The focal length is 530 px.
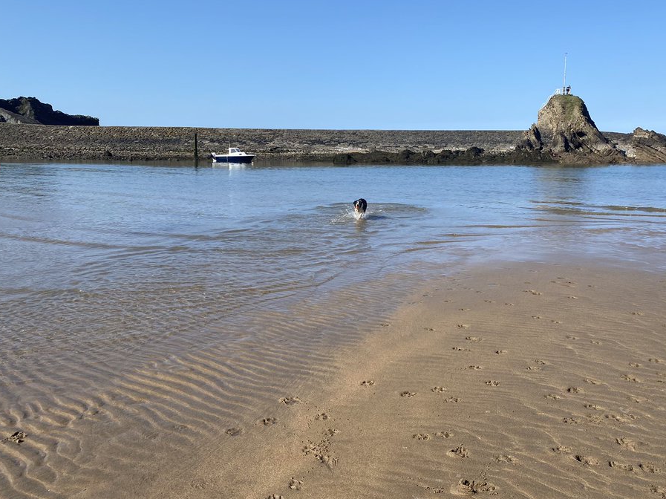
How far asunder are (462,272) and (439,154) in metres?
59.5

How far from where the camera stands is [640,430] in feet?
15.1

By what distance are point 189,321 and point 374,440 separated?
13.6ft

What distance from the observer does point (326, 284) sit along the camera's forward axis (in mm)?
10105

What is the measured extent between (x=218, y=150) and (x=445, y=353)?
75471 mm

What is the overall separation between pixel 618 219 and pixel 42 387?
66.2ft

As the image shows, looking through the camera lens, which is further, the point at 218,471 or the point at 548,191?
the point at 548,191

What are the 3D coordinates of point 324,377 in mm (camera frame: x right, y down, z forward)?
(-87, 1442, 5945)

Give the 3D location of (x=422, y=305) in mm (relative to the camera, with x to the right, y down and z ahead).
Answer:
(1479, 929, 8696)

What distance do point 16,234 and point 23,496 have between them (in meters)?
13.5

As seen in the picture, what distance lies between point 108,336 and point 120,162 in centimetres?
6294

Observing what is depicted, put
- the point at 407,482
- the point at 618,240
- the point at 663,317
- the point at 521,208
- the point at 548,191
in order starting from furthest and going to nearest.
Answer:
the point at 548,191 > the point at 521,208 > the point at 618,240 > the point at 663,317 > the point at 407,482

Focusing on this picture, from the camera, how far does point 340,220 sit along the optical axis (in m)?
19.3

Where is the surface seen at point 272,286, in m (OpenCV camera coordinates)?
(-1.13, 0.69, 9.98)

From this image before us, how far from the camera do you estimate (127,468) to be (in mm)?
4232

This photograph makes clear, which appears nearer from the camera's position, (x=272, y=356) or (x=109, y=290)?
(x=272, y=356)

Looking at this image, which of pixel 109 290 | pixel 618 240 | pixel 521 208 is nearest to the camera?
pixel 109 290

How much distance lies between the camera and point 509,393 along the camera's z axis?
5367 mm

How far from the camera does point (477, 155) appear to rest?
69.3 metres

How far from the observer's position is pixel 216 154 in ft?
221

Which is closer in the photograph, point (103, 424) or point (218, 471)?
point (218, 471)

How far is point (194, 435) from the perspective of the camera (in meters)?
4.72

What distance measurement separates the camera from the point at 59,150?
7347 cm
